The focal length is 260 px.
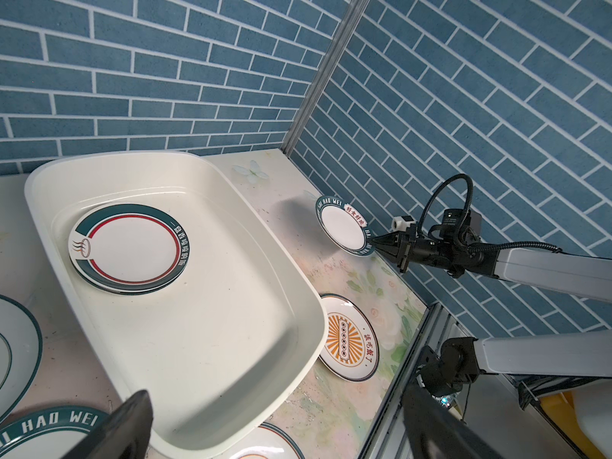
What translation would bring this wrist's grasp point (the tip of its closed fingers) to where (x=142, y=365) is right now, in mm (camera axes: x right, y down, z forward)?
(-215, 116, 231)

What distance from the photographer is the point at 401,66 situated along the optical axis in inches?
30.45

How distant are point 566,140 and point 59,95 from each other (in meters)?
0.992

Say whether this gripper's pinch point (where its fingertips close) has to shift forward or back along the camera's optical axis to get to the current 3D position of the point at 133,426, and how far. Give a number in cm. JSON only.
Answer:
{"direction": "back", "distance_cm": 2.1}

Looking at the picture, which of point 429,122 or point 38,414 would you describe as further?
point 429,122

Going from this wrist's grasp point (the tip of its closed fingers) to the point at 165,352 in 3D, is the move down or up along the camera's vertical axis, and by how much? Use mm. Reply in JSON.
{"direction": "down", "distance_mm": 110}

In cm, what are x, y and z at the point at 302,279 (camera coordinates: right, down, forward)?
(-1.1, 9.0, 47.7)

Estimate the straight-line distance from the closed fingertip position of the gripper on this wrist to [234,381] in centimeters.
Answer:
34.6

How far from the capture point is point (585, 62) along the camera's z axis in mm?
604

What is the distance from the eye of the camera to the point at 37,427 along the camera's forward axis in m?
0.234

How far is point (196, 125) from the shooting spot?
2.119 ft

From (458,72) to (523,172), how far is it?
274 millimetres

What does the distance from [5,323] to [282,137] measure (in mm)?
867

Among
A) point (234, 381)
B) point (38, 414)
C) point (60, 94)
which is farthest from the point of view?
point (60, 94)

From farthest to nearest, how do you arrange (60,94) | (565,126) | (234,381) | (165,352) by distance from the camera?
(565,126), (60,94), (234,381), (165,352)

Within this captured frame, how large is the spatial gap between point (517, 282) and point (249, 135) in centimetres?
73.9

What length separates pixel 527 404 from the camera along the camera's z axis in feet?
2.460

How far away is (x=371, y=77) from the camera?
820 mm

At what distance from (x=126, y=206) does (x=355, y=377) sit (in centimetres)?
53.1

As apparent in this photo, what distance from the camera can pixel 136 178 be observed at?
47.5 centimetres

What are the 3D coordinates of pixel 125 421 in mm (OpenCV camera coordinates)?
(-53, 52, 66)

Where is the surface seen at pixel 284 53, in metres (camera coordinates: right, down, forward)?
(-0.066, -0.432, 0.714)

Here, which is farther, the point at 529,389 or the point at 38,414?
the point at 529,389

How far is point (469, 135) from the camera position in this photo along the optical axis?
2.382ft

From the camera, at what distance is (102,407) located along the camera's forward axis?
0.279 m

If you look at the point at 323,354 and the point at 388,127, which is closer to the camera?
the point at 323,354

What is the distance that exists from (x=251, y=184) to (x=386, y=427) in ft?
2.012
